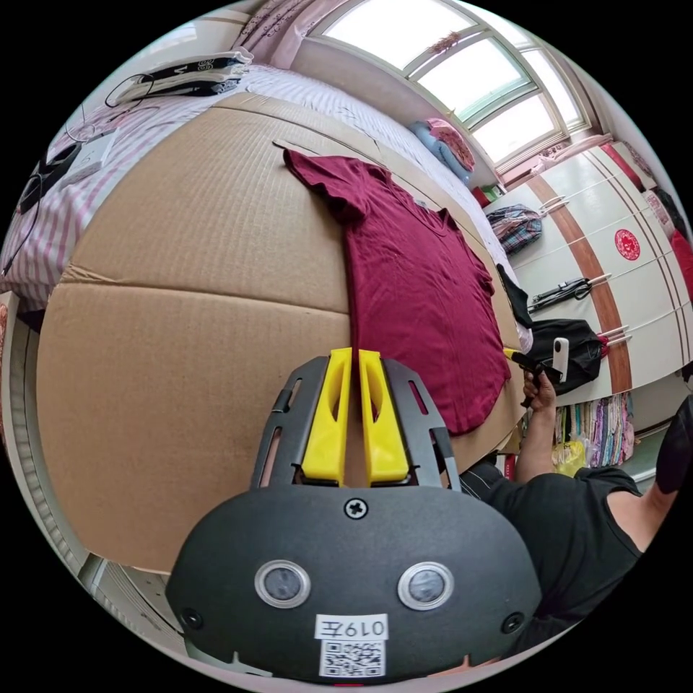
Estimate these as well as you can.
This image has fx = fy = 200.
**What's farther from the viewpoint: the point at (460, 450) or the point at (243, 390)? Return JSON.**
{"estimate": "point at (460, 450)"}

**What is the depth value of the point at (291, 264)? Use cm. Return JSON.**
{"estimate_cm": 22.7}

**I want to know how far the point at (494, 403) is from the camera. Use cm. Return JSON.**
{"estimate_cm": 46.4}

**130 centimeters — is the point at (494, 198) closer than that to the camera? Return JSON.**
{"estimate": false}

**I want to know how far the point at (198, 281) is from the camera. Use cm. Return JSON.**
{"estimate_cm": 16.3}

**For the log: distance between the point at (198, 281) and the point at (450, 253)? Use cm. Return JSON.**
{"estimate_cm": 59.5}

